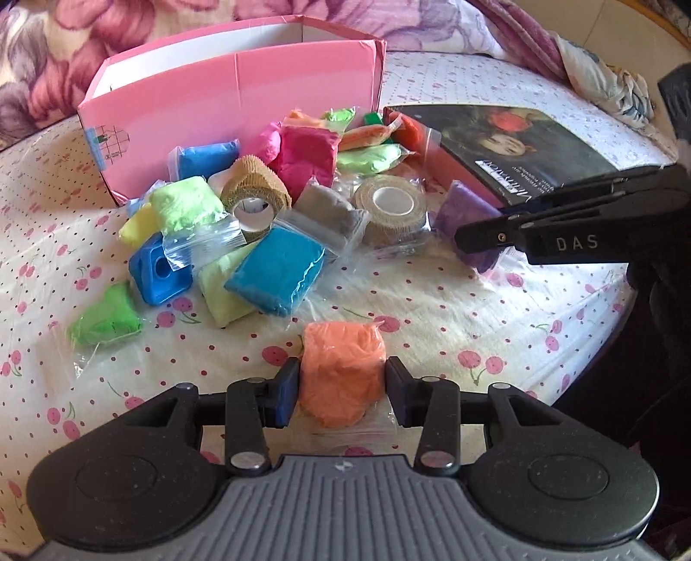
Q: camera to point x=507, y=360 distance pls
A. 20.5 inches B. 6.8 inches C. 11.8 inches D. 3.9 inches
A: B
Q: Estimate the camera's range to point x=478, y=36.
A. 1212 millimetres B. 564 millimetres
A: B
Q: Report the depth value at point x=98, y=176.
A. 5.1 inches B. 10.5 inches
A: B
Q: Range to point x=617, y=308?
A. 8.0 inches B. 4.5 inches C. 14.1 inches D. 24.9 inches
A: A
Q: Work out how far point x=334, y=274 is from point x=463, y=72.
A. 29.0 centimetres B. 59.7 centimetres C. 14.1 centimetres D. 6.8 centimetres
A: B
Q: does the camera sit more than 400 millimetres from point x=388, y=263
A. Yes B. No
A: B
